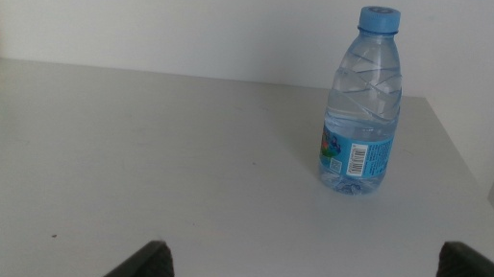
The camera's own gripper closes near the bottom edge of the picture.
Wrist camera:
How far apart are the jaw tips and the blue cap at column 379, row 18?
~27.2 centimeters.
